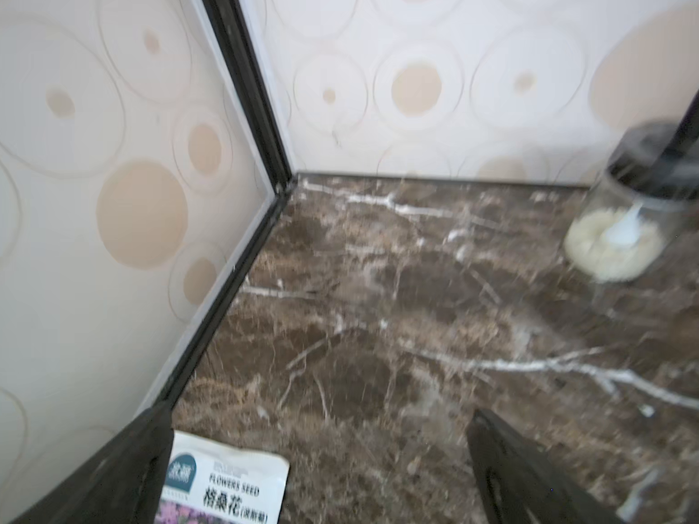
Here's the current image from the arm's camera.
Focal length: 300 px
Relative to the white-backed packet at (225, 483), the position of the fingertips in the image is higher.
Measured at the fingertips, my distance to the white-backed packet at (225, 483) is 18.8 centimetres.
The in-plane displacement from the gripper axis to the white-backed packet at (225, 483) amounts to 6.9 centimetres left and 16.1 centimetres down.
